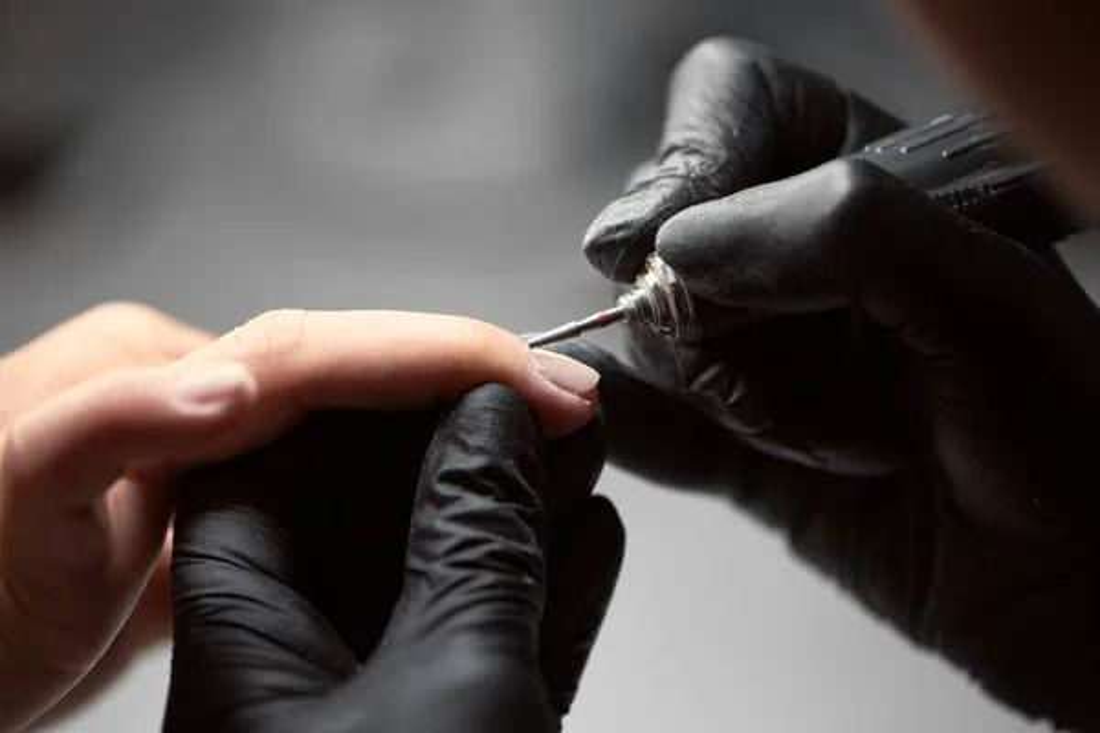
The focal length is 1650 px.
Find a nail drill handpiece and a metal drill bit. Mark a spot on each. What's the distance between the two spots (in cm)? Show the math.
Nail drill handpiece: at (919, 164), depth ≈ 27.7 cm
Metal drill bit: at (578, 327), depth ≈ 27.3 cm
Difference in the image plane ≈ 6.4 cm
Depth difference = 27.7 − 27.3 = 0.4 cm
Straight-line distance = √(difference in the image plane² + depth difference²) = √(6.4² + 0.4²) = 6.4 cm
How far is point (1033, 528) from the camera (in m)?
0.294
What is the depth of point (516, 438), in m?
0.250
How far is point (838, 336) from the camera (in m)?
0.298
